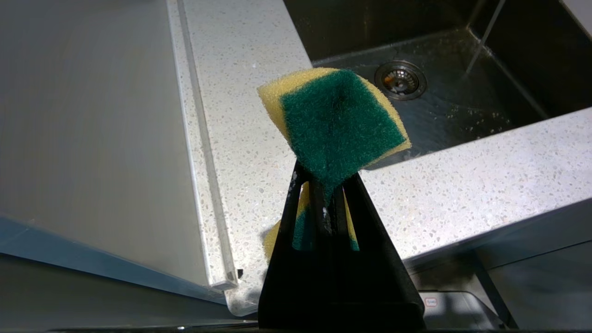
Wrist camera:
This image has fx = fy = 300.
Estimate depth: the surface at (519, 212).
=> Roughly 27.0 cm.
If I'm looking through this camera, how far away is the surface at (413, 48)?
=> Roughly 73.3 cm.
The surface at (410, 211) is how far from the camera?
=> Roughly 27.3 cm.
Is the surface at (423, 182) or is the surface at (335, 59) the farther one from the camera?
=> The surface at (335, 59).
